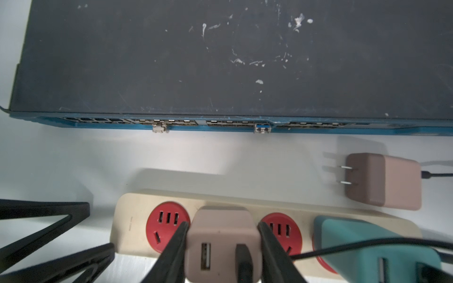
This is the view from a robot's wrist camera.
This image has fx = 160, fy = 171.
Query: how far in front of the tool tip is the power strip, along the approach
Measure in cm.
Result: 3.6
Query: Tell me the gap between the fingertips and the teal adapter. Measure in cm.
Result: 8.4
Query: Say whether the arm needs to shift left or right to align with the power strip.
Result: left
